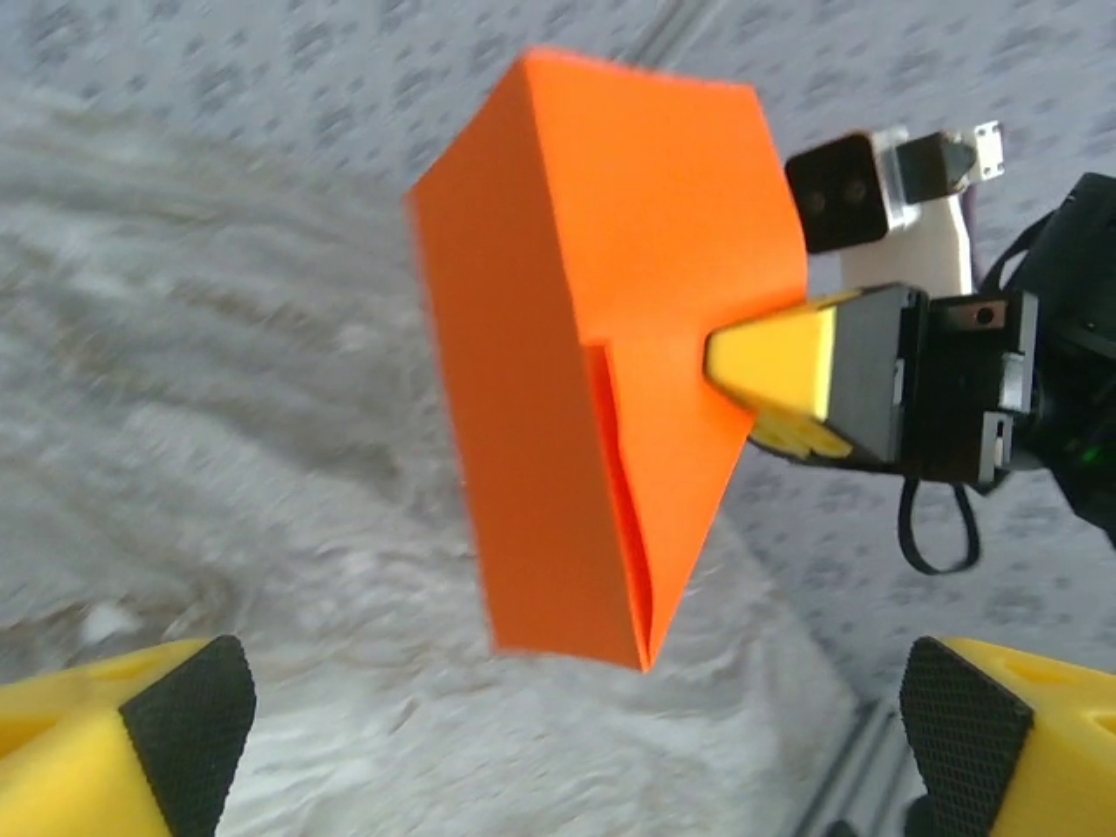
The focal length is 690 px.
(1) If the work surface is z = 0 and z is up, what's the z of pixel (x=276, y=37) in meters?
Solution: approximately 0.095 meters
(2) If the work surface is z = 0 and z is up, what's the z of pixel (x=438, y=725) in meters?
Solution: approximately 0.000 meters
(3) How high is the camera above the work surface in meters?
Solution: approximately 0.329 meters
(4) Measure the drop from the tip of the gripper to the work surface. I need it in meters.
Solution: approximately 0.262 meters
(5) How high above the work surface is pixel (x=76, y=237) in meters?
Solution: approximately 0.000 meters
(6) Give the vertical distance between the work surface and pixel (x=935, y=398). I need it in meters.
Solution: approximately 0.296 meters
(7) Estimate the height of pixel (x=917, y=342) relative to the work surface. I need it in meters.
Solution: approximately 0.304 meters
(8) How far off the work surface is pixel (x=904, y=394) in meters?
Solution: approximately 0.290 meters
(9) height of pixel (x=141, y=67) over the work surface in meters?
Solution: approximately 0.033 meters
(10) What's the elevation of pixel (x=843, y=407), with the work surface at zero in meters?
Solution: approximately 0.279 meters
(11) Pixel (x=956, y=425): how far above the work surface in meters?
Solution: approximately 0.296 meters
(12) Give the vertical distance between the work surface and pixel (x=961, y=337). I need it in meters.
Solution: approximately 0.314 meters
